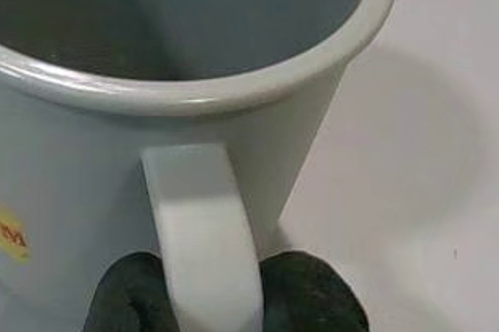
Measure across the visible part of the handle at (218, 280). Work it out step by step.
Physical size ≈ 1.1 cm
Edges: (170, 290), (258, 272)
Size in pixels = √((258 - 170)² + (290 - 272)²) = 90 px
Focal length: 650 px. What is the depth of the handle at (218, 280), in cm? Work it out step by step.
Depth = focal length · physical size / size in pixels = 650 · 1.1 / 90 = 7.9 cm
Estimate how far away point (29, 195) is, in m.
0.112
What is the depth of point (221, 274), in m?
0.077
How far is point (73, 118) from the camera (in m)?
0.089
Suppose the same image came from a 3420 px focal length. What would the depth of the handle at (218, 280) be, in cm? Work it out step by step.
Depth = focal length · physical size / size in pixels = 3420 · 1.1 / 90 = 41.8 cm
